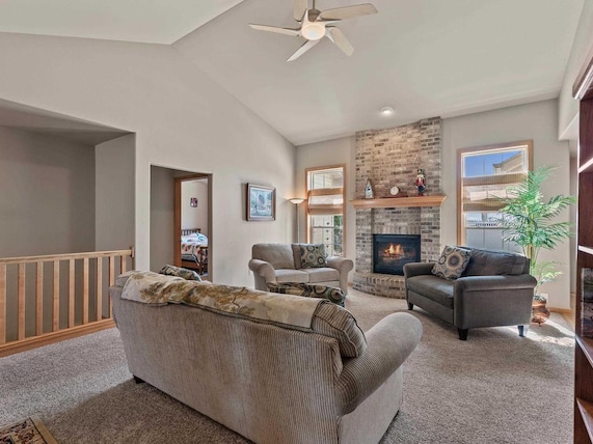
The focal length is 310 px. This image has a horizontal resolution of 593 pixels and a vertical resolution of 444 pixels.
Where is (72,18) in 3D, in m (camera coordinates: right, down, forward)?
(-2.05, -1.87, 2.87)

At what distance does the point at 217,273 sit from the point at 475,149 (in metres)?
4.41

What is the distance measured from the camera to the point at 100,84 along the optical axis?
347 centimetres

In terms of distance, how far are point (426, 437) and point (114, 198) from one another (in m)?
4.18

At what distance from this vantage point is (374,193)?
5548 mm

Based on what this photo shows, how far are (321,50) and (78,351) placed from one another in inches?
165

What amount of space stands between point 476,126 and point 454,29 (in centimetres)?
181

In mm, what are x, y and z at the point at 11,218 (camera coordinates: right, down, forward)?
(-3545, -47, 3914)

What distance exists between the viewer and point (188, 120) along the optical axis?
175 inches

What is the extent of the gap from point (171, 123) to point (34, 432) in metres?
3.52

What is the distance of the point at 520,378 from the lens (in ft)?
7.73

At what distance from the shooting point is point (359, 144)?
18.7 feet

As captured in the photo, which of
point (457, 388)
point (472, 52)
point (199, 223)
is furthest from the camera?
point (199, 223)

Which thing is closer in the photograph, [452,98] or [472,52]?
[472,52]

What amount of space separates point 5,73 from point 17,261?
172cm

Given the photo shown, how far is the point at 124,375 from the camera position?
2.46 m

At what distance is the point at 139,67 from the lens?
3821 mm

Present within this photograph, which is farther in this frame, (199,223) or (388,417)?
(199,223)

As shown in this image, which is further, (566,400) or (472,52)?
(472,52)

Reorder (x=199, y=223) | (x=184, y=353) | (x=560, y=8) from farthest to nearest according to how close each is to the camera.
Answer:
(x=199, y=223), (x=560, y=8), (x=184, y=353)

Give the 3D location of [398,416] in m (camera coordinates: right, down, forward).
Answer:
(0.63, 1.21, 1.90)

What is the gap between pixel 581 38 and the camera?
282 centimetres

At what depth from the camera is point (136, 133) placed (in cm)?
381
